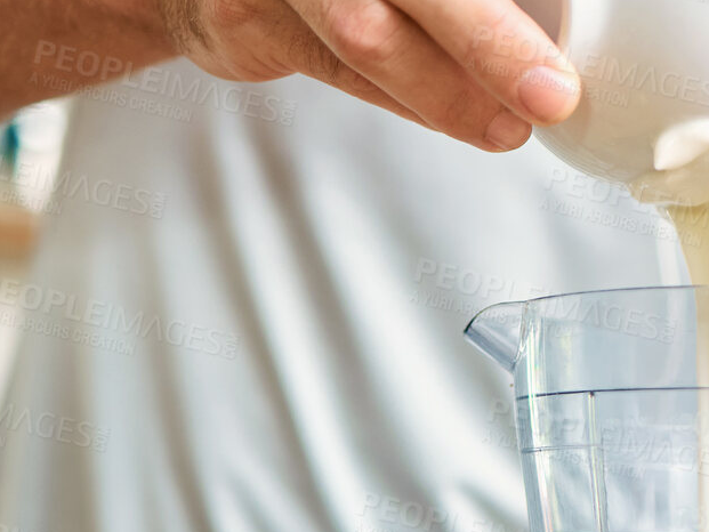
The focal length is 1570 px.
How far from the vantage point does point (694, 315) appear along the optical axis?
0.45 metres

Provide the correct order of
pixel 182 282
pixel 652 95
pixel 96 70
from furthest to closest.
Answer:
pixel 182 282 → pixel 96 70 → pixel 652 95

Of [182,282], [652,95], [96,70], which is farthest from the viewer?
[182,282]

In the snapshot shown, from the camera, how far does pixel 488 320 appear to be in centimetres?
53

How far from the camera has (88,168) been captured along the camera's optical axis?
3.06 feet

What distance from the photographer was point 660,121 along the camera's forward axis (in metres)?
0.48

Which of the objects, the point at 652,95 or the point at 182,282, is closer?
the point at 652,95

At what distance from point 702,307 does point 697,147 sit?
7 centimetres

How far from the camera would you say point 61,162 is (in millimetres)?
971

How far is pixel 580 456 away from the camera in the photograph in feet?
1.64

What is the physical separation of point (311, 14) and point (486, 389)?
417 millimetres

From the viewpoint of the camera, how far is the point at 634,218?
2.93ft

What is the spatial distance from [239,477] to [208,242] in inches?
5.3

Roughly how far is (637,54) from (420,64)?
8 cm

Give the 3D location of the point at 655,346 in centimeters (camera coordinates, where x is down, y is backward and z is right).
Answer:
(2, -46, 9)

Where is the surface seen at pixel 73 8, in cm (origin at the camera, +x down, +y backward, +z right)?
(-10, -66, -11)

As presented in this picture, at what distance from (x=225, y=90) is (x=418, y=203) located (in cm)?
13

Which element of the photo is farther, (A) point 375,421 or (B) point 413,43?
(A) point 375,421

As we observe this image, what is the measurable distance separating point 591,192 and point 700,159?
41 cm

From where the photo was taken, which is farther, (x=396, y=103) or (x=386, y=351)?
(x=386, y=351)

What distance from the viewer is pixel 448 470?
2.85 feet

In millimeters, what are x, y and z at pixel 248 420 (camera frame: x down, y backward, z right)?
(85, -882, -57)

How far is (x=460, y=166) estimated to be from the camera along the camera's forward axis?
2.94 feet
